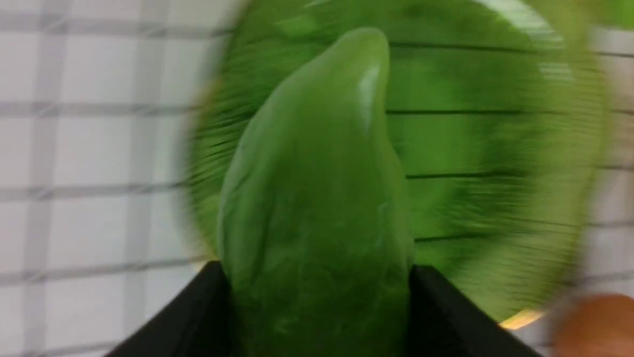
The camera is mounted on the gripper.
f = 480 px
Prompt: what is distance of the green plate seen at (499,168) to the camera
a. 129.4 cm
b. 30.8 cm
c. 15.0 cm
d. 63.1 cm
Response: b. 30.8 cm

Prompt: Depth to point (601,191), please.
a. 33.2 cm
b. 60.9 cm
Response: a. 33.2 cm

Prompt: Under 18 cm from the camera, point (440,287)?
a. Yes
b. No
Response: a. Yes

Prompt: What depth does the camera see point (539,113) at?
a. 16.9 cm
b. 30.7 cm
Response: b. 30.7 cm

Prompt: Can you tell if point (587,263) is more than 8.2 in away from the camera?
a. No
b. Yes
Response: b. Yes

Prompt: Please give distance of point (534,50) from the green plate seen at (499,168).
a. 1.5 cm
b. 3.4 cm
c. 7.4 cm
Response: c. 7.4 cm

